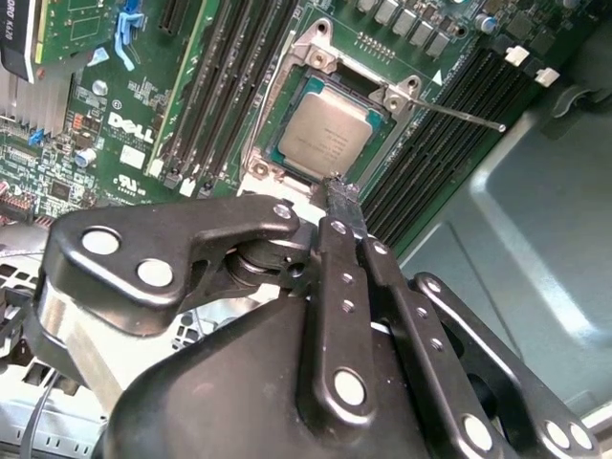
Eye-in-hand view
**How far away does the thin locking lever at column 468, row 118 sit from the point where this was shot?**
It's 158 mm away.

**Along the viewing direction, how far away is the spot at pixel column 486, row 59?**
It's about 194 mm away.

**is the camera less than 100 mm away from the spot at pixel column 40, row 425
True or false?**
False

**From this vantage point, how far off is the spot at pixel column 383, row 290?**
The camera is 105 mm from the spot at pixel column 383, row 290.

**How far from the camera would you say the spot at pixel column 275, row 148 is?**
Close to 218 mm.

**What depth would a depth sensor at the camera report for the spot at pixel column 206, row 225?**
Maybe 90 mm.

